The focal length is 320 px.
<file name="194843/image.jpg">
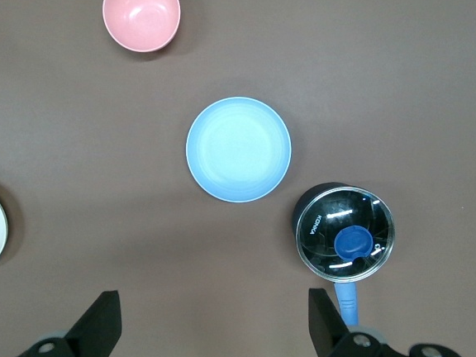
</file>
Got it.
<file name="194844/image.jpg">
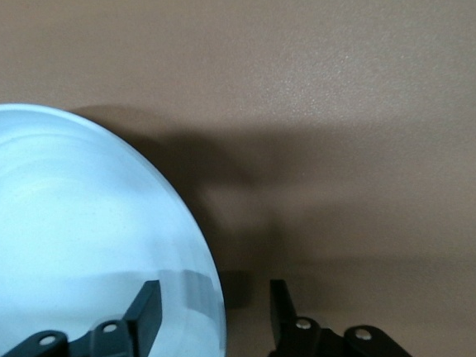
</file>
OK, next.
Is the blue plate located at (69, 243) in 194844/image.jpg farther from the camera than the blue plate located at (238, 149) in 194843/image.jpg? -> No
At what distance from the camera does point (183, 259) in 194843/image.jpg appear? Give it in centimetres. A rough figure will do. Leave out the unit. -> 66
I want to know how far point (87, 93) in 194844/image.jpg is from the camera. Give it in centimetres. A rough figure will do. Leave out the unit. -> 17
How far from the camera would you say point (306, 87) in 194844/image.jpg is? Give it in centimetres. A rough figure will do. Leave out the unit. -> 15
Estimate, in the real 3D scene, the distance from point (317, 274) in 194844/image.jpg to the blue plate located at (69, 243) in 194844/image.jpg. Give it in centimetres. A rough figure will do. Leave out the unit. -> 14
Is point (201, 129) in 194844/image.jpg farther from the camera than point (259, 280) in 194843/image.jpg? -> No
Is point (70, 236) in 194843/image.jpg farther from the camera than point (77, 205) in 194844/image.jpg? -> Yes
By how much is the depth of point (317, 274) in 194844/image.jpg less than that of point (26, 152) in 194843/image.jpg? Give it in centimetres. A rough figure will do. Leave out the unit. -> 48
